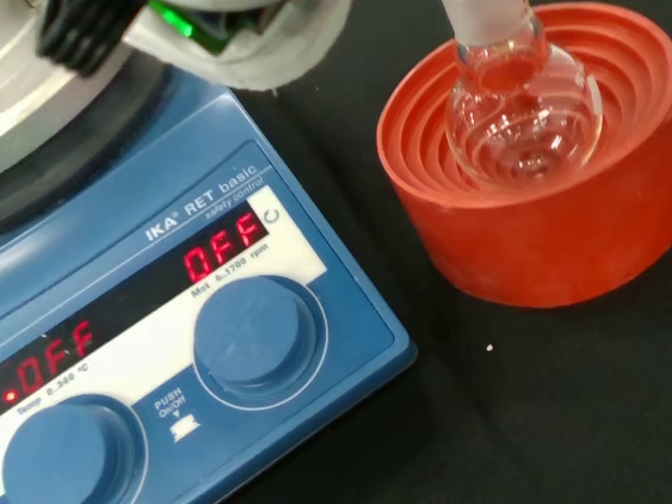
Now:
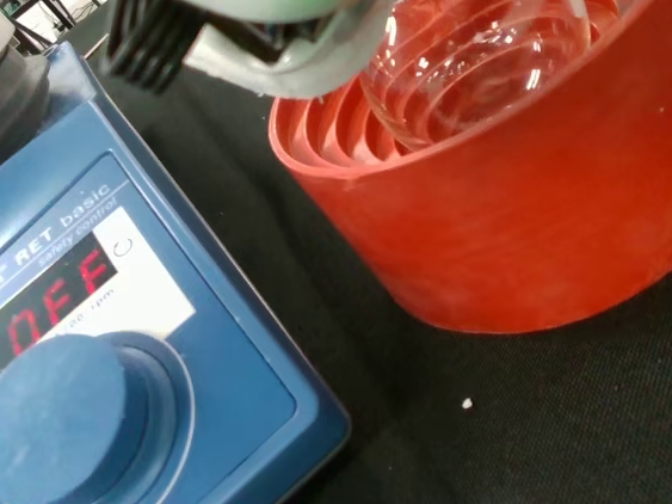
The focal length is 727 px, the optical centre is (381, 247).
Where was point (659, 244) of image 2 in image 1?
[621, 268]
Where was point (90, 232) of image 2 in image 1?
[244, 200]
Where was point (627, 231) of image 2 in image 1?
[604, 259]
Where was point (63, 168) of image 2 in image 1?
[217, 146]
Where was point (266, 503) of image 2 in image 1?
[366, 393]
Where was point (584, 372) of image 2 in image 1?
[564, 339]
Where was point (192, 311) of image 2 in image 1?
[325, 269]
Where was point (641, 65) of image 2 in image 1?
[633, 171]
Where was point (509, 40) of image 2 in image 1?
[548, 123]
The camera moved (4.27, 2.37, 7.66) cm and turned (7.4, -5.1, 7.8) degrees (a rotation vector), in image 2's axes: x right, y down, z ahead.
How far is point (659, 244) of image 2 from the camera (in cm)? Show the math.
Same point in image 1: (621, 268)
Lens distortion: small
Without the rotation = (621, 268) rotated by (-7.4, 5.1, -7.8) degrees = (705, 326)
Parallax in y = 326 − 244 = 82 px
Pixels from centre = 326 − 247 = 79 px
Depth = (focal length × move down − pixels from centre × move ahead) / parallax = (727 × 2.37 − 79 × 7.66) / 82 = (1722.99 − 605.14) / 82 = 1117.85 / 82 = 13.6 cm
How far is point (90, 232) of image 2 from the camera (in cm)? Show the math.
Same point in image 1: (244, 200)
Lens distortion: small
Without the rotation = (244, 200) rotated by (-7.4, 5.1, -7.8) degrees = (311, 308)
Parallax in x = 311 − 90 = 221 px
Pixels from centre = 311 − 381 = -70 px
Depth = (focal length × move right − pixels from centre × move ahead) / parallax = (727 × 4.27 − (-70) × 7.66) / 221 = (3104.29 − (-536.2)) / 221 = 3640.49 / 221 = 16.5 cm
